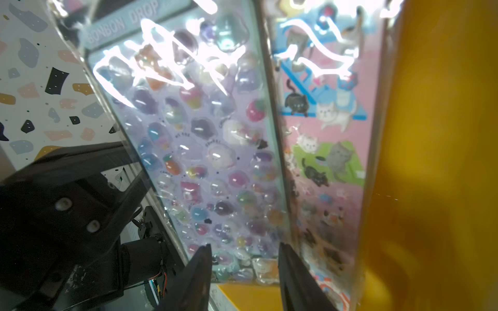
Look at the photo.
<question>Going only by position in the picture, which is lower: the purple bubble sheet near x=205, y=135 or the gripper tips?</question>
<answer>the gripper tips</answer>
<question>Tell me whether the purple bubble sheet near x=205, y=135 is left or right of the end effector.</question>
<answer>left</answer>
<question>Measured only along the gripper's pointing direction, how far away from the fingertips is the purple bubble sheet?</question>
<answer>2.1 centimetres</answer>
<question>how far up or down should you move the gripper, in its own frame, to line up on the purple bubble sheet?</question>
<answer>5.6 centimetres up</answer>
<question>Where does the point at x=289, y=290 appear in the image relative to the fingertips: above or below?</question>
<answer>below</answer>
